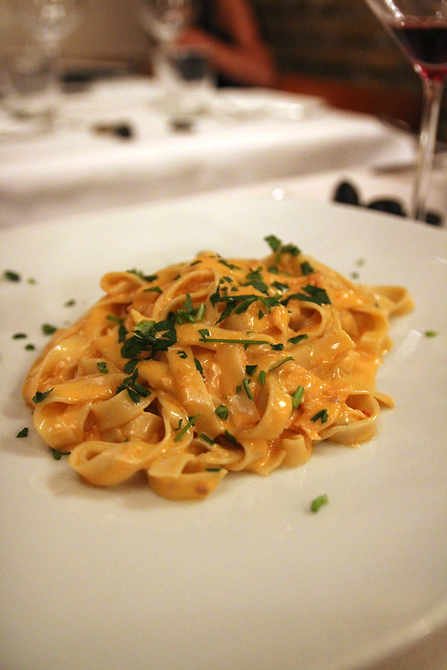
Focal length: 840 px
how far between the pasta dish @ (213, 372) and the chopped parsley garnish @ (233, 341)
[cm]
1.3 centimetres
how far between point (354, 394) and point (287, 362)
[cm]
2.7 centimetres
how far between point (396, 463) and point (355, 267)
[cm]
14.4 centimetres
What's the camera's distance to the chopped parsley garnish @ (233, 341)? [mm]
298 millimetres
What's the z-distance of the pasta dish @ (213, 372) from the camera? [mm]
300 millimetres
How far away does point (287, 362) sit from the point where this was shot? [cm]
30.0 centimetres
